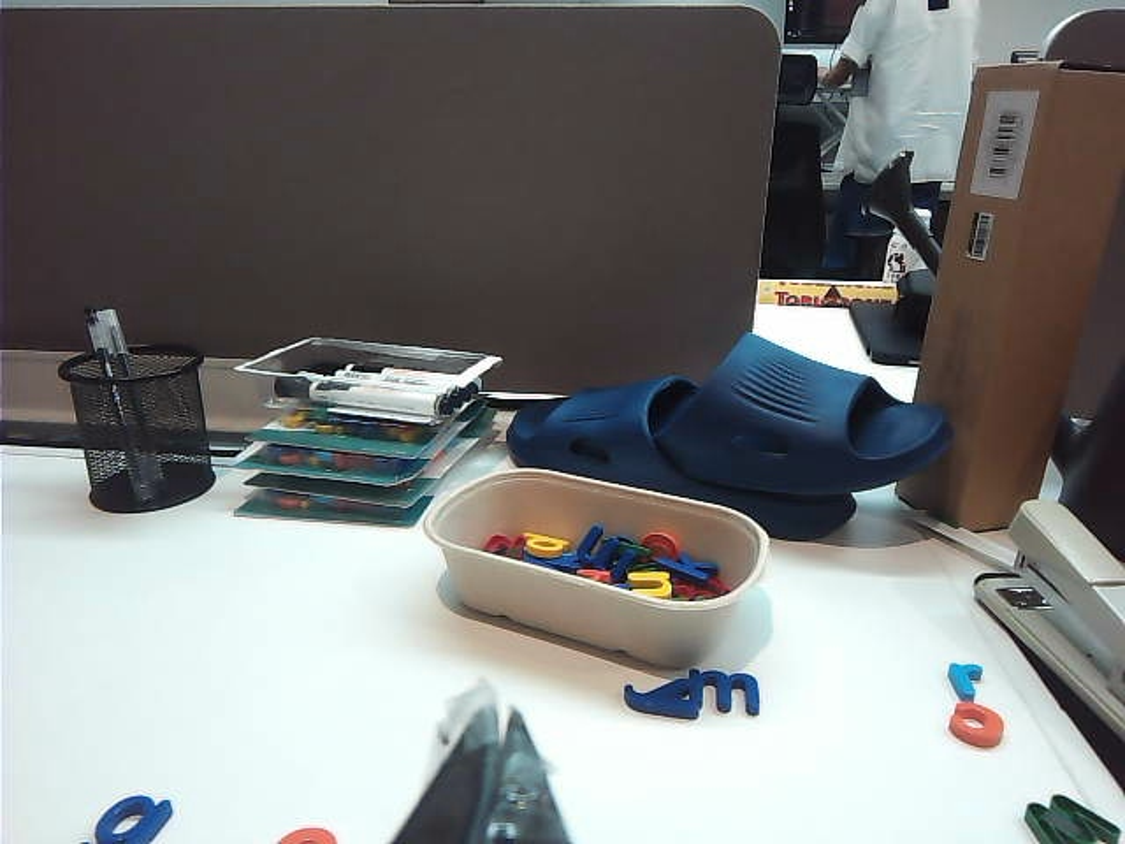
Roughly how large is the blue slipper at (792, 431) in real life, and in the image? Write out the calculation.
True size ≈ 14.7 cm
Endpoints: (688, 394), (908, 474)
Apparent size = √((908 - 688)² + (474 - 394)²) = 234 px
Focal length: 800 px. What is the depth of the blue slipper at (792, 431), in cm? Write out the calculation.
Depth = focal length · true size / apparent size = 800 · 14.7 / 234 = 50.3 cm
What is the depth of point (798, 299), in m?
1.230
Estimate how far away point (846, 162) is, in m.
3.400
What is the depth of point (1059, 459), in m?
0.572
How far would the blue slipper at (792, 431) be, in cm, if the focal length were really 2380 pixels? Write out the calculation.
Depth = focal length · true size / apparent size = 2380 · 14.7 / 234 = 149.5 cm
